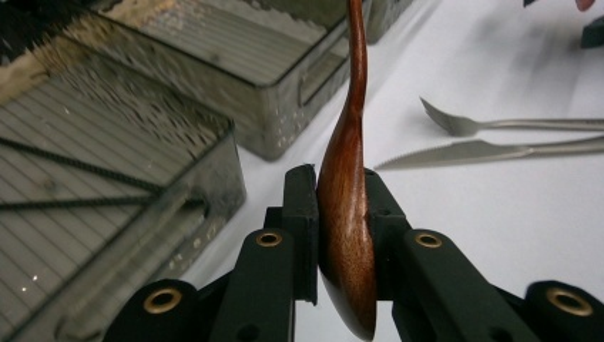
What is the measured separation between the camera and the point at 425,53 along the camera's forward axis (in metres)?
0.325

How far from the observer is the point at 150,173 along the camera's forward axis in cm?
23.6

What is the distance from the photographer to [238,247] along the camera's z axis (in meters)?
0.208

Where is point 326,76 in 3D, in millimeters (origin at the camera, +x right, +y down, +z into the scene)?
(20, -77, 250)

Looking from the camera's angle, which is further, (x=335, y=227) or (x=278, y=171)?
(x=278, y=171)

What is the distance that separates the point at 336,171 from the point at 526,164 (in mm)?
236

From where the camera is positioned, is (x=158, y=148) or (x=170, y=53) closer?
(x=170, y=53)

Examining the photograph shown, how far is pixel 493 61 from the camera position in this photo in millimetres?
318

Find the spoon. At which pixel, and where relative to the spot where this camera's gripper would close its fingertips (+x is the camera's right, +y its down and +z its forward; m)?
(346, 198), offset (0.002, 0.000, -0.032)

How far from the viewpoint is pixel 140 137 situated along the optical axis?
0.256 m

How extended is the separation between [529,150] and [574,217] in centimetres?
5.9

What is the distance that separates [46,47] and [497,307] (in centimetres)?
33.6

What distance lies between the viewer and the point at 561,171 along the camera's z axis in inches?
9.61

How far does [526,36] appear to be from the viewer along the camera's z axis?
1.127 feet

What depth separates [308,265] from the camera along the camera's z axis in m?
0.079

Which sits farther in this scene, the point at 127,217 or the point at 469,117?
the point at 469,117

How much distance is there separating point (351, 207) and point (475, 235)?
0.577 feet

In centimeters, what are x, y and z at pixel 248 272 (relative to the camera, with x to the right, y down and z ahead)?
(-1.1, 2.0, 6.1)
